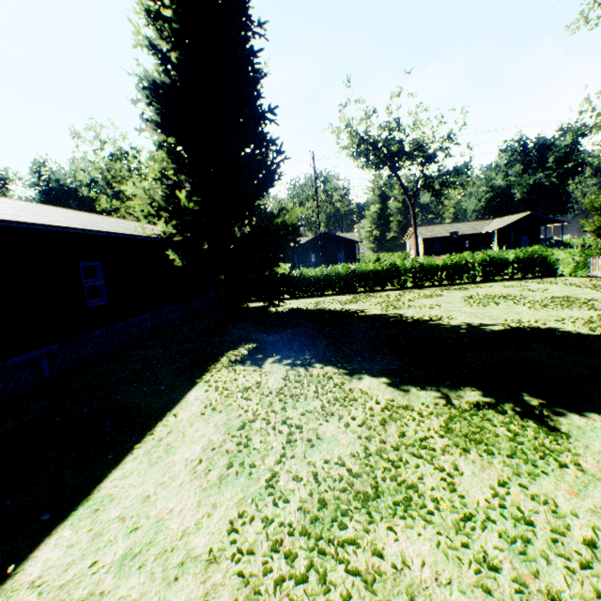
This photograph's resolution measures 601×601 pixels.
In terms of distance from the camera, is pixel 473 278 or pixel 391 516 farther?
pixel 473 278

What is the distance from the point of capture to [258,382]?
7500 millimetres

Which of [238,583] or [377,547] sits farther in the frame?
[377,547]

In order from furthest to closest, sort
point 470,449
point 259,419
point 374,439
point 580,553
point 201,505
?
1. point 259,419
2. point 374,439
3. point 470,449
4. point 201,505
5. point 580,553

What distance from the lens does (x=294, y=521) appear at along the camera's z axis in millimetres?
3494

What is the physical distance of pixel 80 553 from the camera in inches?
132

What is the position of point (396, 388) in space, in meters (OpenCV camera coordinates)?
(2.11, 1.93, 6.59)

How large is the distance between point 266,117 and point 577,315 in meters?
15.1

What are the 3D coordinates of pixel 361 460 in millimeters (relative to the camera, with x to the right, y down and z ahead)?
(868, 2296, 4309)

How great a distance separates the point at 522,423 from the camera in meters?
4.78

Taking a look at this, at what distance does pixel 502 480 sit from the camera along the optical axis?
3689 millimetres

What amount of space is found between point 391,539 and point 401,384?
3.87 meters

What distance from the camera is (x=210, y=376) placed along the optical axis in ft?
27.0

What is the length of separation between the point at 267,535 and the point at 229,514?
0.63 m

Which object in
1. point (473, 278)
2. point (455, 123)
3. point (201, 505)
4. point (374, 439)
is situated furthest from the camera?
point (455, 123)

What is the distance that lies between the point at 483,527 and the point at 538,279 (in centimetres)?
2322

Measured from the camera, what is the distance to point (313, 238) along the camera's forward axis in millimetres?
46906

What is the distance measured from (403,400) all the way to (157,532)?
4562 mm

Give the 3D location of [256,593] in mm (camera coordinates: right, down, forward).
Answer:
(-391, 2625, 2688)

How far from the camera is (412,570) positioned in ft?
9.33

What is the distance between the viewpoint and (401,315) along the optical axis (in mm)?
13781

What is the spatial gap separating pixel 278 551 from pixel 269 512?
0.54 m

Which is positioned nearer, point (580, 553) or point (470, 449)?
point (580, 553)
